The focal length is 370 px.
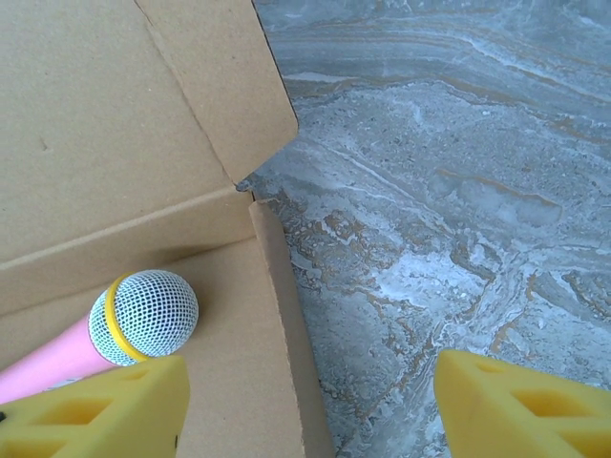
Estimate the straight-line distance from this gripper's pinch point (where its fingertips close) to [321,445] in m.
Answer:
0.104

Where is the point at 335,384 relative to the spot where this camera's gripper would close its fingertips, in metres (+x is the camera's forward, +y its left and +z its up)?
(0.109, -0.015, -0.049)

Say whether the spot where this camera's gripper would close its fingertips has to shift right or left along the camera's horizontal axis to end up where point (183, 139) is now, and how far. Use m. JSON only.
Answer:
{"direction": "left", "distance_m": 0.056}

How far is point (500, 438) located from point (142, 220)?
0.186 meters

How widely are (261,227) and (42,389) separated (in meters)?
0.163

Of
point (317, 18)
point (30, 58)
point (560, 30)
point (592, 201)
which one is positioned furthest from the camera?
point (317, 18)

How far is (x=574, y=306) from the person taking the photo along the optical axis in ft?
0.602

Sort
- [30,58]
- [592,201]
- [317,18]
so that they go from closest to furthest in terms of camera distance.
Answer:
[30,58]
[592,201]
[317,18]

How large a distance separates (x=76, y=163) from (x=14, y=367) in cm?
13.9

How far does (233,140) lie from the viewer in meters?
0.166

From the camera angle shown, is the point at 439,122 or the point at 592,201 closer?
the point at 592,201

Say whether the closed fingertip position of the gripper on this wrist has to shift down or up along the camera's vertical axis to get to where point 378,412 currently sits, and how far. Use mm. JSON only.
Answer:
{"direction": "down", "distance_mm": 60}

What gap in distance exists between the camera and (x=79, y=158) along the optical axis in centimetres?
16.8

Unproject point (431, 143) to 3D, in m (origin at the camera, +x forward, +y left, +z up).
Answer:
(0.224, -0.075, 0.052)

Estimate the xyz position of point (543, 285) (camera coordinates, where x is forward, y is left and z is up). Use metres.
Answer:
(0.189, -0.121, -0.029)

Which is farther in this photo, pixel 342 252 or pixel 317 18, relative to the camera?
pixel 317 18

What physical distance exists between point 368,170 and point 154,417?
185 millimetres

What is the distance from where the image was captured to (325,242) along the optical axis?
0.737 feet

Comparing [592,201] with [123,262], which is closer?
[592,201]

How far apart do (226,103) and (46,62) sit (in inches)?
2.60

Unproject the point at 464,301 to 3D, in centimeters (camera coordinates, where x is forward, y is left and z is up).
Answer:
(19.7, -8.4, -3.8)

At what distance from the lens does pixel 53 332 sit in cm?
25.1

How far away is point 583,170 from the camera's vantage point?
199mm

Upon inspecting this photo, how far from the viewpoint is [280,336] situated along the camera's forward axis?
21.7cm

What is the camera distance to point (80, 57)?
5.35 inches

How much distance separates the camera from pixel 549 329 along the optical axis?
184 millimetres

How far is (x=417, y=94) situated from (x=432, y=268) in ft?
0.364
